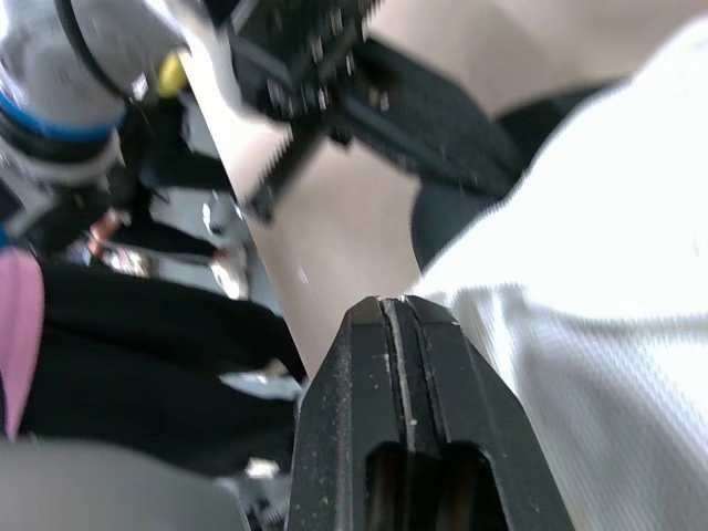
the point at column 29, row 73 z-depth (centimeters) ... 18
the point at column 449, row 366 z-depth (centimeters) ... 6
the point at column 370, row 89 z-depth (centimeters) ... 13
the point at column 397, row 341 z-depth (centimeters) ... 7
